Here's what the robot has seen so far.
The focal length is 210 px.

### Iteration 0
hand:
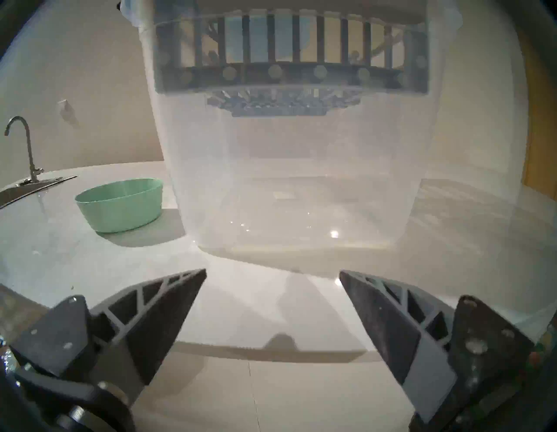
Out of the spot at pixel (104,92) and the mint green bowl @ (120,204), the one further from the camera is the spot at pixel (104,92).

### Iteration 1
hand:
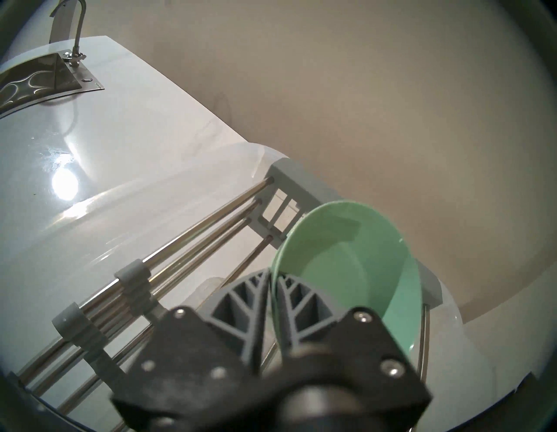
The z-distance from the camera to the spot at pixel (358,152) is 773 mm.
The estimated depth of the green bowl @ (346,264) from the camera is 188 mm.
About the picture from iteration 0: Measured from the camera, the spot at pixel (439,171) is 618 mm away.
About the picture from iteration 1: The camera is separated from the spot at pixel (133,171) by 412 mm.
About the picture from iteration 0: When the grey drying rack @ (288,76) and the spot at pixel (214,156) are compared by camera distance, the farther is the spot at pixel (214,156).
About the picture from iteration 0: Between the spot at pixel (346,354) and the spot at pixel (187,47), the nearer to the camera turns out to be the spot at pixel (346,354).
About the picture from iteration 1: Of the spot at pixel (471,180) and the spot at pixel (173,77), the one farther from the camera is the spot at pixel (173,77).
